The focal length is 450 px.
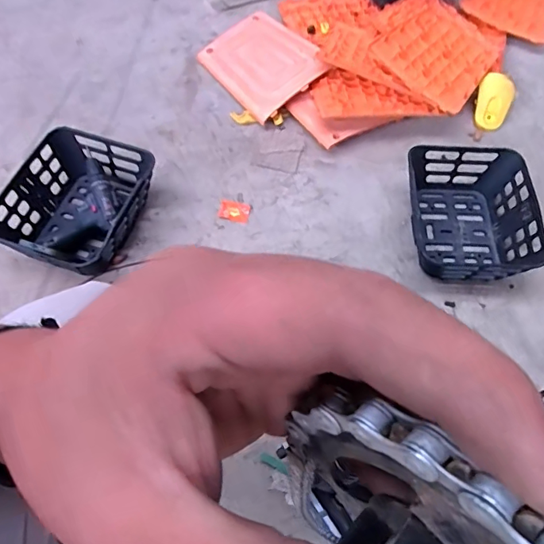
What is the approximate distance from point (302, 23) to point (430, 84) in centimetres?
48.1

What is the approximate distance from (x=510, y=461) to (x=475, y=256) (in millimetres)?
1061

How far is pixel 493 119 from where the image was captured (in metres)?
1.249

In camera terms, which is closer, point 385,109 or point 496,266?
point 496,266

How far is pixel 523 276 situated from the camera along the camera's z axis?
102.1 centimetres

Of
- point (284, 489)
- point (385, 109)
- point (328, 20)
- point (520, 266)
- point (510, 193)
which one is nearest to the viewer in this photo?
point (284, 489)

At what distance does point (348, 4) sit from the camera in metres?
1.540

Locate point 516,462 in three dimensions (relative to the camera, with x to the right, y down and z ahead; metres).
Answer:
(0.035, 0.028, 0.063)

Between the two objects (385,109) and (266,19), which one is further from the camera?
(266,19)

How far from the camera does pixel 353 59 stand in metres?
1.278

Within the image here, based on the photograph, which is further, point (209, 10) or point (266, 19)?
point (209, 10)

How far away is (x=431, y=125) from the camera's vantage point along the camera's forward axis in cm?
122.2

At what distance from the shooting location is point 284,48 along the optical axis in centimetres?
127.4

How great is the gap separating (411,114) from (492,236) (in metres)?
0.380

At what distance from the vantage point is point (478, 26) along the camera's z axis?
1417 mm

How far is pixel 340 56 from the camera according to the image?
1.264 m

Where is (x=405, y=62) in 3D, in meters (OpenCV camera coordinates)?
(0.337, -0.514, 1.219)

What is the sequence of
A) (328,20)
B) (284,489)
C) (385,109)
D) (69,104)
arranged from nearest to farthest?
(284,489) → (385,109) → (69,104) → (328,20)

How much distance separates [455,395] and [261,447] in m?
0.798

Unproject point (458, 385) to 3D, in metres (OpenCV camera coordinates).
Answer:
(0.028, 0.017, 0.066)

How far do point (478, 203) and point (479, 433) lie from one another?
114.6 cm

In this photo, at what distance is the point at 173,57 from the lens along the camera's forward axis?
1.418 m

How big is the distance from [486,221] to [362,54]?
572 mm
